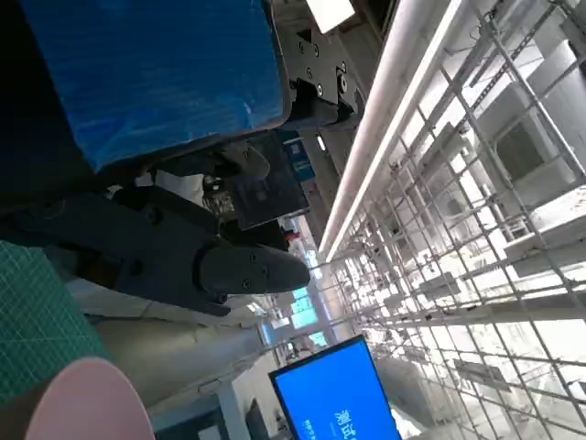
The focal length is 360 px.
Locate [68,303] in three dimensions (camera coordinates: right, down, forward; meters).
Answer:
(-0.294, 0.107, 0.467)

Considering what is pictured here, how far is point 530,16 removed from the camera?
2251mm

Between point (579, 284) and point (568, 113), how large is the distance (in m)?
1.253

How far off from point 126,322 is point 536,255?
3.111 meters

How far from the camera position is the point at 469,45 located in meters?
2.873

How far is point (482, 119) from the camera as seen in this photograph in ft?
9.696

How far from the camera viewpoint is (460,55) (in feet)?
9.832

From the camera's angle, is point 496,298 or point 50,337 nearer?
point 50,337

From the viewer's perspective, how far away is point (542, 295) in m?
2.995

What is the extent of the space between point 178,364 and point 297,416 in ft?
5.383

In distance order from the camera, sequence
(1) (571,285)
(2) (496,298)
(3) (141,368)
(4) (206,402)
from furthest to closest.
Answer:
(2) (496,298), (1) (571,285), (3) (141,368), (4) (206,402)

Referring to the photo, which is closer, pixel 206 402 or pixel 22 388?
pixel 22 388

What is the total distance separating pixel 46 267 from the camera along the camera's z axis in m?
0.445

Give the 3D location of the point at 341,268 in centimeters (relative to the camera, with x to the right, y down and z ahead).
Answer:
(74.7, 69.3, 546.0)

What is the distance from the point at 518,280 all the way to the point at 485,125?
145.0 cm

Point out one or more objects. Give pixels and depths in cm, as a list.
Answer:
- blue screen [341, 394]: 120.9 cm

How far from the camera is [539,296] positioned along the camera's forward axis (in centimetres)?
300.3

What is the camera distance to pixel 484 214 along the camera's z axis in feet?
11.083
